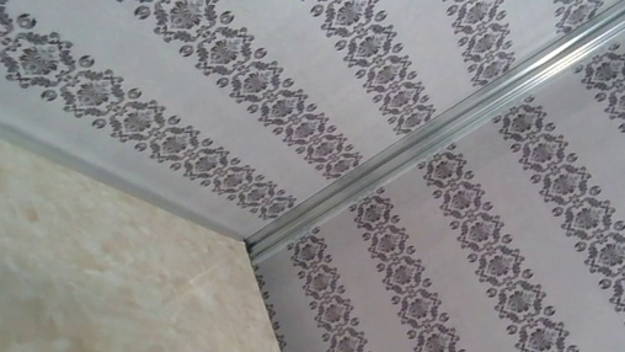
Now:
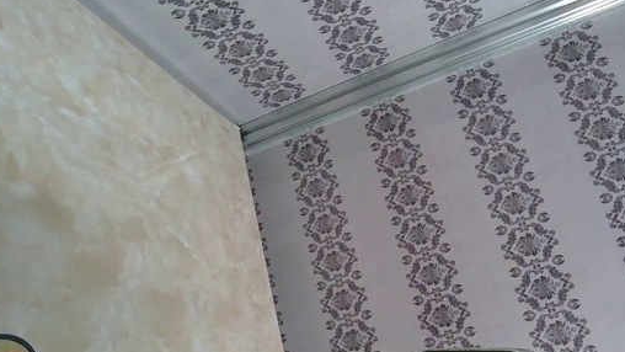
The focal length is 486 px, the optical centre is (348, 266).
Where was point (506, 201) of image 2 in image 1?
[490, 265]
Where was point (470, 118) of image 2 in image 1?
[445, 197]
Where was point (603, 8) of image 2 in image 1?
[540, 82]
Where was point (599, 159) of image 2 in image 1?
[567, 212]
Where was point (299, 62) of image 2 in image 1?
[285, 179]
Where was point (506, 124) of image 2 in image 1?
[477, 196]
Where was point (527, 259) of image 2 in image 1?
[520, 315]
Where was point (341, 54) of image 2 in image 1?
[320, 165]
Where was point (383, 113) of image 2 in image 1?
[368, 206]
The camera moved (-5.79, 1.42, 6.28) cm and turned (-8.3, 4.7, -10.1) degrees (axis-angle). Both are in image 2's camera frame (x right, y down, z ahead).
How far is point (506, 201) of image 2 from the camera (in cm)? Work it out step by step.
In image 1: (490, 265)
Lens distortion: small
With the camera's turn undone = (490, 265) rotated by (8.3, -4.7, 10.1) degrees = (453, 216)
Disparity in x = 453 − 506 = -53 px
Pixels from centre = 453 − 348 = 105 px
Depth = (focal length × move right − pixels from centre × move ahead) / disparity = (486 × (-5.79) − 105 × 6.28) / (-53) = (-2813.94 − 659.4) / (-53) = -3473.34 / (-53) = 65.5 cm
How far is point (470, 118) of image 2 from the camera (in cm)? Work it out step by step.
In image 1: (445, 197)
Lens distortion: small
With the camera's turn undone = (445, 197) rotated by (8.3, -4.7, 10.1) degrees = (423, 140)
Disparity in x = 423 − 470 = -47 px
Pixels from centre = 423 − 348 = 75 px
Depth = (focal length × move right − pixels from centre × move ahead) / disparity = (486 × (-5.79) − 75 × 6.28) / (-47) = (-2813.94 − 471) / (-47) = -3284.94 / (-47) = 69.9 cm
